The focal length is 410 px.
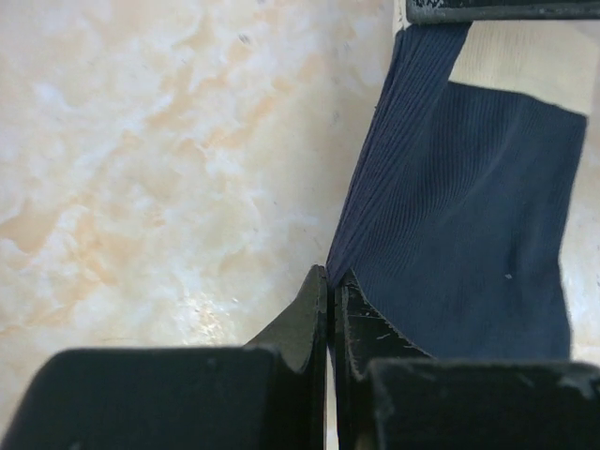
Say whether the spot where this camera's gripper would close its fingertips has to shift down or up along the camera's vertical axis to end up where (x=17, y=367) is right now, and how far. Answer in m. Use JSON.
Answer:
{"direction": "down", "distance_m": 0.064}

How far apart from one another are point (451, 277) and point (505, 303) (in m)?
0.04

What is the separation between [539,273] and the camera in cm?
20.0

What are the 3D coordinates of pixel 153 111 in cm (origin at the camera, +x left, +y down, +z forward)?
(8.3, -6.5, 23.8)

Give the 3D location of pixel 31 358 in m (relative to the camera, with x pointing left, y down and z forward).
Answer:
(0.157, 0.079, 0.249)

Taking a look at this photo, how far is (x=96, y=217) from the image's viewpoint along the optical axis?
24.3 centimetres

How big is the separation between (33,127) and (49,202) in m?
0.05

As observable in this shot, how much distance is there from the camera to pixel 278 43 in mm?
227

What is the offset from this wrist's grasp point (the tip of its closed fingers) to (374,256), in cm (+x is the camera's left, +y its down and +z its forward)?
(-2.1, -0.5, 3.2)

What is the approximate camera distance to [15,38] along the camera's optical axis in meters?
0.25

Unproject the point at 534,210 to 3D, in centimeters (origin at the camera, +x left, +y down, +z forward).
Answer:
(-12.0, -0.7, 19.7)

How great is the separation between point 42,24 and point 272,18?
0.449ft

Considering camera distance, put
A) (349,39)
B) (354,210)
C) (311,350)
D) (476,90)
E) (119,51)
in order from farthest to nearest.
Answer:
(119,51) > (349,39) > (476,90) > (354,210) > (311,350)

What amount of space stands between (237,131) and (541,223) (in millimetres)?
170

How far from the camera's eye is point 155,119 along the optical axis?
23.8cm

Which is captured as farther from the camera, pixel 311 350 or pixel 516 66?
pixel 516 66

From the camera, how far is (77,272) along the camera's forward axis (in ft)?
0.80

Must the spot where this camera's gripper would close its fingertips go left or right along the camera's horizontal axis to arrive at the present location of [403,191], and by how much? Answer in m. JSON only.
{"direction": "right", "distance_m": 0.034}

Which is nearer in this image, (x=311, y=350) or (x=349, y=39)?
(x=311, y=350)

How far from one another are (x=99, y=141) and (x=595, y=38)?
0.28 m

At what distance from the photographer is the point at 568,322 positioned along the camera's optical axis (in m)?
0.20

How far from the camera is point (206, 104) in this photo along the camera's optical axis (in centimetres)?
23.3

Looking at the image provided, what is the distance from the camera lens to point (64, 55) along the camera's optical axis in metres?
0.25

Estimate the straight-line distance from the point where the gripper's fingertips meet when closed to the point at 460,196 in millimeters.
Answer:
79

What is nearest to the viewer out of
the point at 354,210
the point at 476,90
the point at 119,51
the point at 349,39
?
the point at 354,210

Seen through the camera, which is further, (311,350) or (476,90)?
(476,90)

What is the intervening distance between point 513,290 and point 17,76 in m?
0.31
